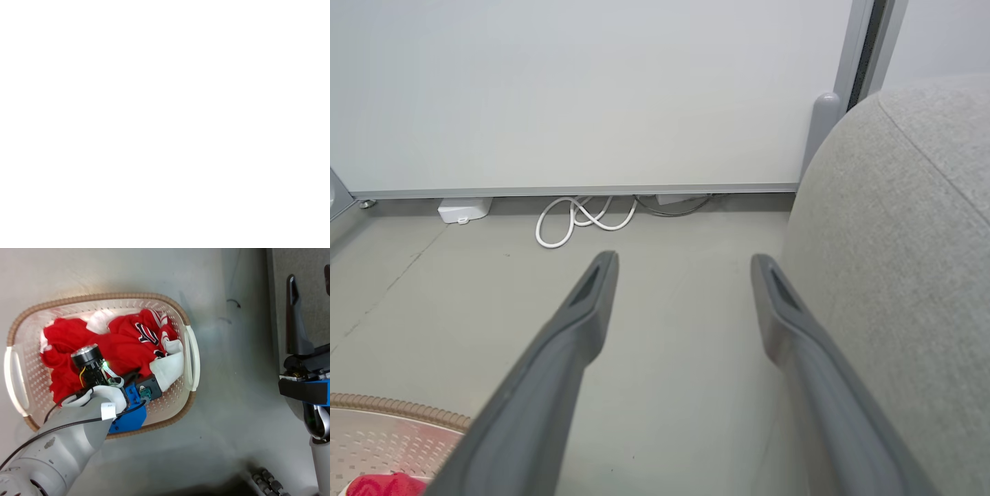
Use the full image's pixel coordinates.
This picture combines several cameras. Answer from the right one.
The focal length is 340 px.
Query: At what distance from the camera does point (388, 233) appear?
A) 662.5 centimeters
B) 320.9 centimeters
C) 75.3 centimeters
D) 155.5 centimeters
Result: C)
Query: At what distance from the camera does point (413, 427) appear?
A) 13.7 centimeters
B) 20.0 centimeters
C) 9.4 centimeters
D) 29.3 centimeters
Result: D)
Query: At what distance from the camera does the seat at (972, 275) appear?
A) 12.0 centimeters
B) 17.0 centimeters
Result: A)
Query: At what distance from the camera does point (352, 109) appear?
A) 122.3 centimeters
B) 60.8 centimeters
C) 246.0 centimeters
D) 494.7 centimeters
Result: B)
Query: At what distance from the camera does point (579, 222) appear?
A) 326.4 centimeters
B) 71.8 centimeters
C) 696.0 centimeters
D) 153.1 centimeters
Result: B)
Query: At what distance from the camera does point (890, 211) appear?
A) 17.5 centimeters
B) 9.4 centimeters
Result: A)
